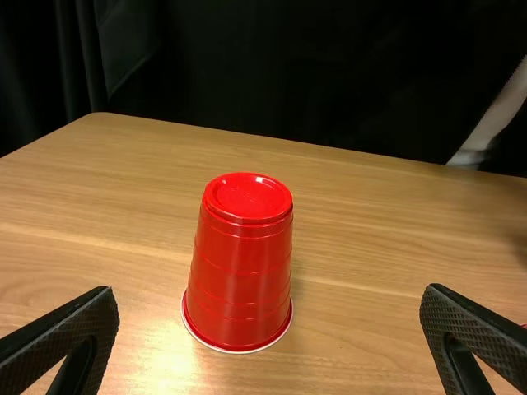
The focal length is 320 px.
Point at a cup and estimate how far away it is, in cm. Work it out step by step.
Pixel: (236, 304)
Endpoints: (236, 352), (237, 173)
Size in the image = √((237 − 236)² + (352 − 173)²) = 179 px
Actual size ≈ 13.6 cm
Depth = focal length × actual size ÷ size in the image = 320 × 13.6 ÷ 179 = 24.3 cm
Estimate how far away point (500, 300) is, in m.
0.32
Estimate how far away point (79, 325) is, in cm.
6.7
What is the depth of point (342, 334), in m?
0.27
